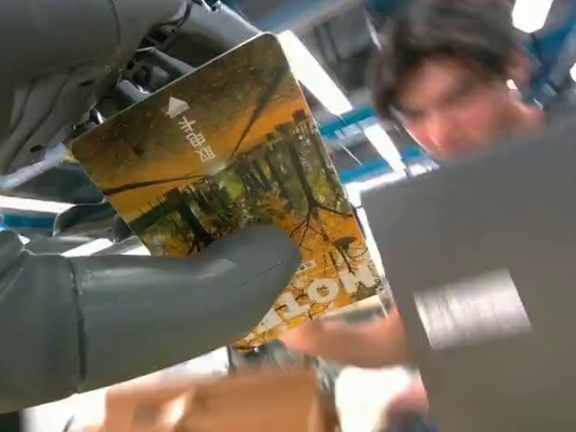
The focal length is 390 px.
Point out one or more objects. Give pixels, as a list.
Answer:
- yellow-orange picture card (241, 179)

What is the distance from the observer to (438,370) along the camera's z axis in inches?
12.40

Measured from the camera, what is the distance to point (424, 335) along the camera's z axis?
0.31m

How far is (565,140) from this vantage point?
0.27 metres

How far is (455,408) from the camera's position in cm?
31.6

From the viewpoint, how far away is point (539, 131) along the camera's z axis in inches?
10.95

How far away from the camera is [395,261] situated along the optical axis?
1.021 feet
